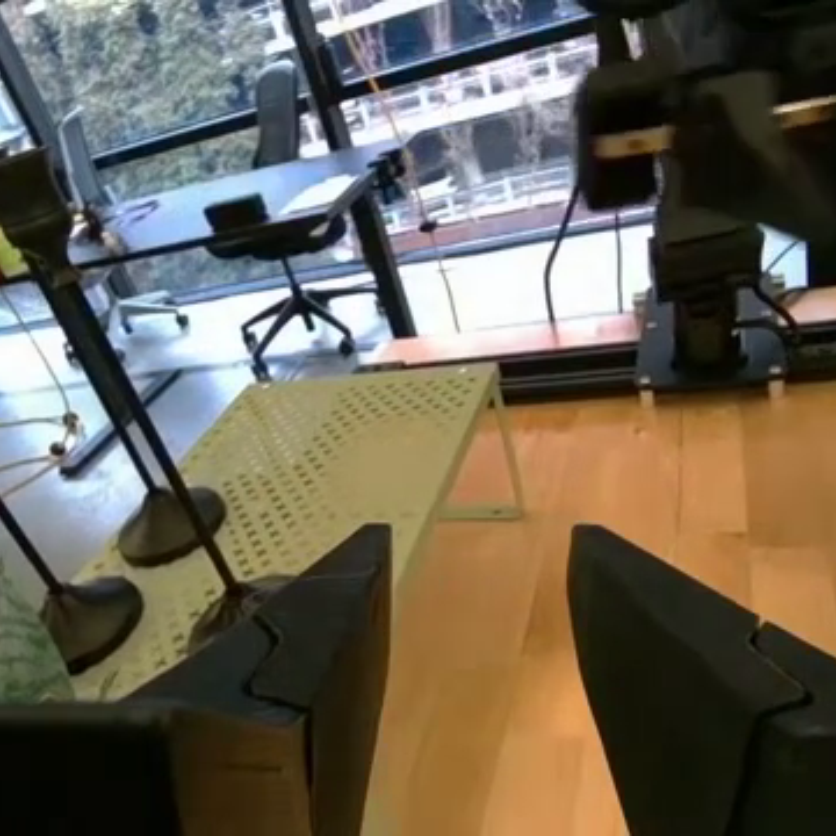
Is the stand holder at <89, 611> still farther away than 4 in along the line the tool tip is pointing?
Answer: yes
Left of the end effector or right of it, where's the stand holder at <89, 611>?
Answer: left
